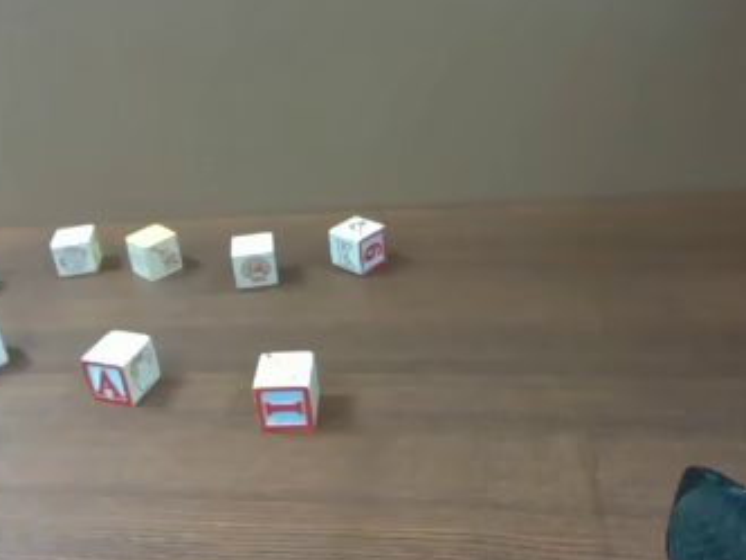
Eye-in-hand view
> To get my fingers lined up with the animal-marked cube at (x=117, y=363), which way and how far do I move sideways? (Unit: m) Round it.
0.11 meters left.
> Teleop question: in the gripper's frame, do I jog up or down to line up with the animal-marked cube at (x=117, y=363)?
Down.
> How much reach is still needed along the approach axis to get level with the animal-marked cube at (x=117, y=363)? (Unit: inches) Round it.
Around 11 inches.
